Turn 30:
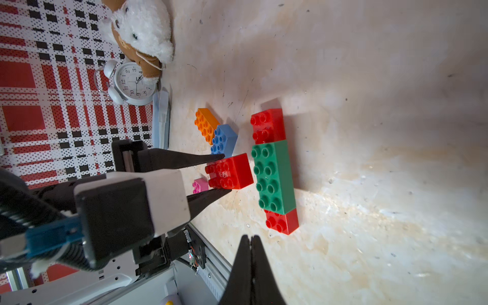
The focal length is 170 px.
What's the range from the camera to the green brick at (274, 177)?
16 cm
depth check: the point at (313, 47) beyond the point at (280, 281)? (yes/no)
no
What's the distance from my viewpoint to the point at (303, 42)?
16 cm
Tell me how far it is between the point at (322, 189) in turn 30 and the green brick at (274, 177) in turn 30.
5 cm
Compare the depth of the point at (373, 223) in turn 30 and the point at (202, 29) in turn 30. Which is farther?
the point at (202, 29) in turn 30
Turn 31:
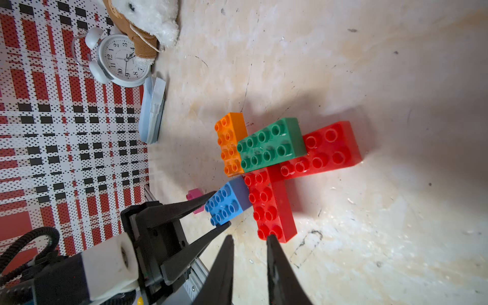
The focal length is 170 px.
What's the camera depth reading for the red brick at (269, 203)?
16 cm
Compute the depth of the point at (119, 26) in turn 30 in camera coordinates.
37 cm
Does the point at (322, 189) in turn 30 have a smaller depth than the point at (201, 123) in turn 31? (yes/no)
yes
